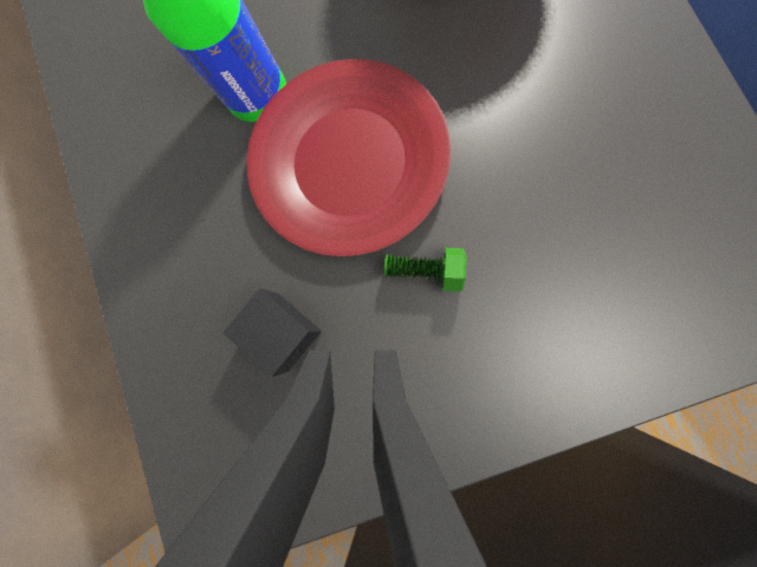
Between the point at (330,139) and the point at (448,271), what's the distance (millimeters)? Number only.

166

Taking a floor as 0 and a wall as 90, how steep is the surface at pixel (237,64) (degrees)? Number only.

90

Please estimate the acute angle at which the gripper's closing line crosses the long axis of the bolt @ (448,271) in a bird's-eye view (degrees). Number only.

4

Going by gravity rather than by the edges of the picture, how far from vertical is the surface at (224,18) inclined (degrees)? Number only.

0

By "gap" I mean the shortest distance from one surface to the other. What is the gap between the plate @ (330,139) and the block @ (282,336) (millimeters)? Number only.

45

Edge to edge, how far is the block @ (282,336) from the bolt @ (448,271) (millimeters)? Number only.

73

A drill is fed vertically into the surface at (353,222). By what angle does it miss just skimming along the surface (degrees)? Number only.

66

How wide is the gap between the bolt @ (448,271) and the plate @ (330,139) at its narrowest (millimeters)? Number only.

6

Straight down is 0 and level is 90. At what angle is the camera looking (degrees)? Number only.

9

